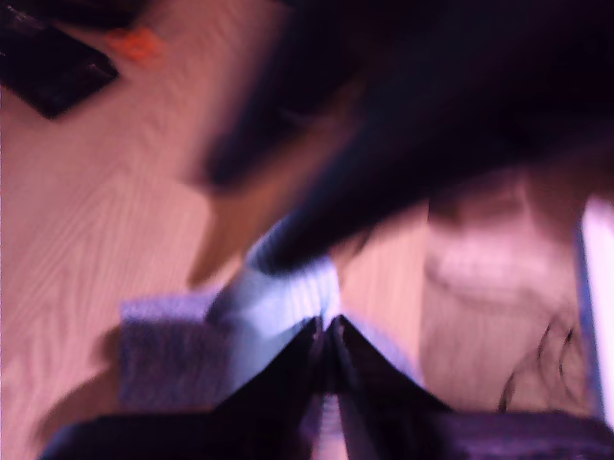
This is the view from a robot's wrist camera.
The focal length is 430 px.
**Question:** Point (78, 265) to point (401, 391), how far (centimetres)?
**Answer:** Approximately 34.4 cm

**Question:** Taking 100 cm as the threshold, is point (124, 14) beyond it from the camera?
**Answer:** No

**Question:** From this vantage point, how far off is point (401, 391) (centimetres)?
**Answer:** Approximately 8.6 cm

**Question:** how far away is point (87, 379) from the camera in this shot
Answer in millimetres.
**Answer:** Approximately 312 mm

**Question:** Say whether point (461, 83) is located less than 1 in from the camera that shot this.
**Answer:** No

